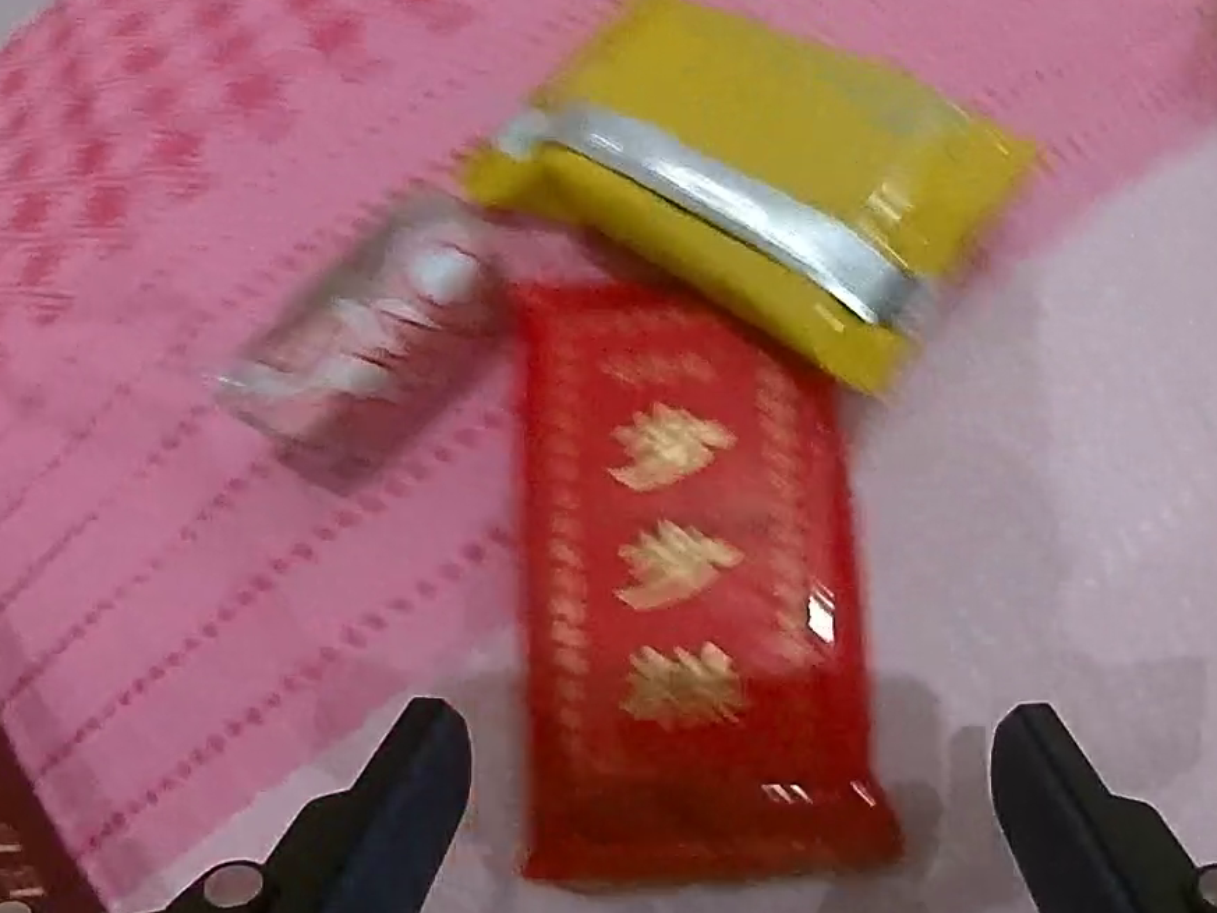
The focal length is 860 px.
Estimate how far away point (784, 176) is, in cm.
13.3
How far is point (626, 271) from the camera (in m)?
0.156
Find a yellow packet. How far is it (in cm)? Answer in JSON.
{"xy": [789, 177], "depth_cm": 13.3}
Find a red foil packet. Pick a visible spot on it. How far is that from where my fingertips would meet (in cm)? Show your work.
Where the fingertips would meet: pixel (722, 703), depth ≈ 13.1 cm
Red foil packet: pixel (689, 523), depth ≈ 12.7 cm
Forward = object depth - fingertip depth = 12.7 - 13.1 = -0.4 cm
Right of the fingertips ≈ -0.5 cm
Down from the fingertips ≈ -2.8 cm
Distance = √(forward² + right² + down²) = √((-0.4)² + (-0.5)² + (-2.8)²) = 2.9 cm
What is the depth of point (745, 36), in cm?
14.6
